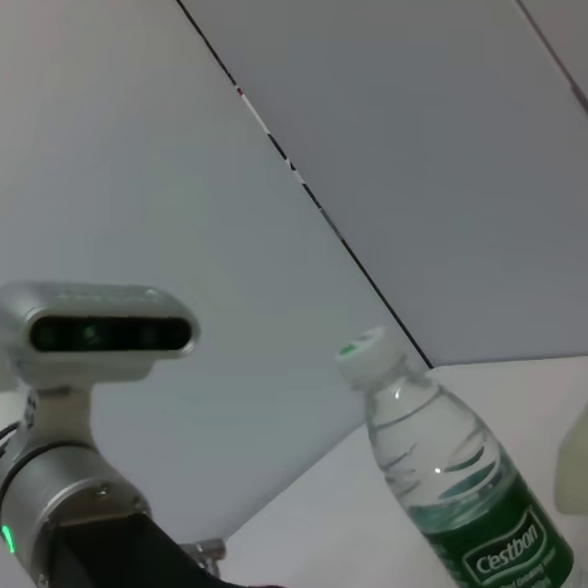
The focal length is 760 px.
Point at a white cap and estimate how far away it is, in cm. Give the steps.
Pixel: (374, 355)
Edge pixels: (344, 375), (398, 336)
Size in pixels = √((398 − 344)² + (375 − 336)²) = 67 px
True size ≈ 3.4 cm
Depth = focal length × true size ÷ size in pixels = 760 × 3.4 ÷ 67 = 38.6 cm
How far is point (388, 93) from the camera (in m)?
0.676
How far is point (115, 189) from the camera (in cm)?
83.9
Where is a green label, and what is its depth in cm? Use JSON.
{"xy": [513, 547], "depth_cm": 37.2}
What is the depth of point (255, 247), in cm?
87.5
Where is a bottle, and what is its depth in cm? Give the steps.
Pixel: (451, 475)
Edge pixels: (405, 511), (499, 444)
Size in pixels = √((499 − 405)² + (511 − 444)²) = 115 px
True size ≈ 5.9 cm
Depth = focal length × true size ÷ size in pixels = 760 × 5.9 ÷ 115 = 39.0 cm
